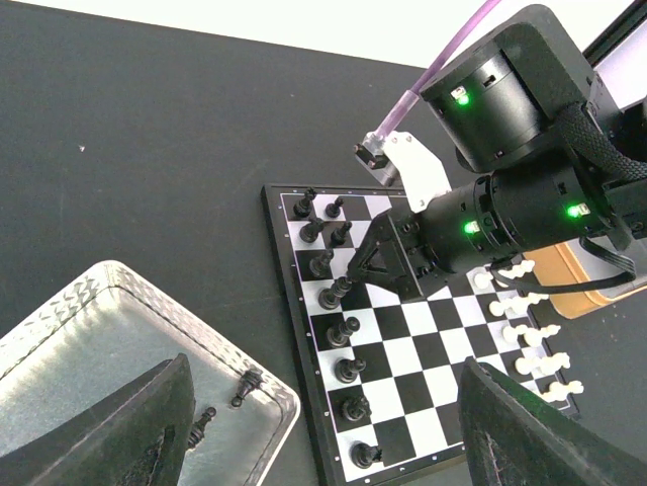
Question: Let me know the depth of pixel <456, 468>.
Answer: 0.33 metres

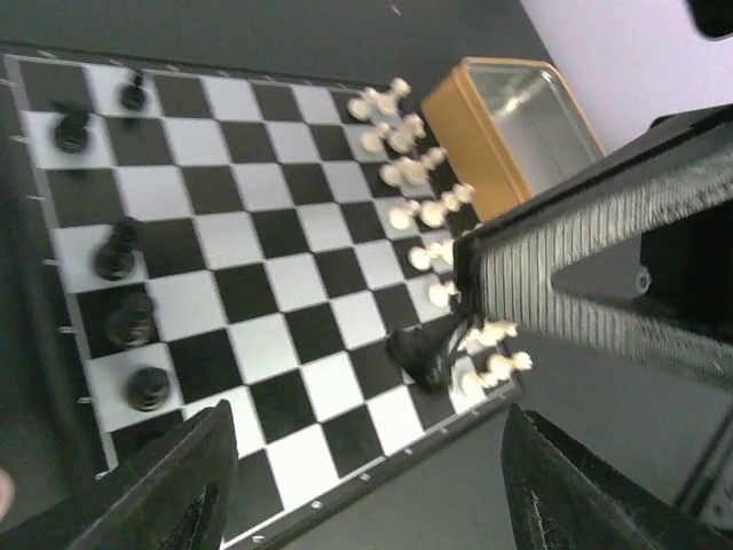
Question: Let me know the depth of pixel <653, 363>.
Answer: 0.09 metres

